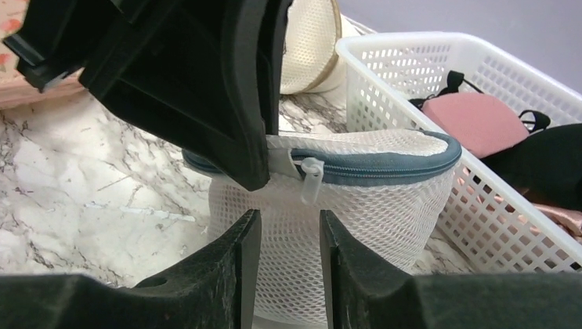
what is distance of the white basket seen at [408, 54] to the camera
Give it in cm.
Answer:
42.8 cm.
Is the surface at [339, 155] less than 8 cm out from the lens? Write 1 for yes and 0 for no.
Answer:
0
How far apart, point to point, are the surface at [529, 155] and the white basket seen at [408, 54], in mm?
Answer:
190 mm.
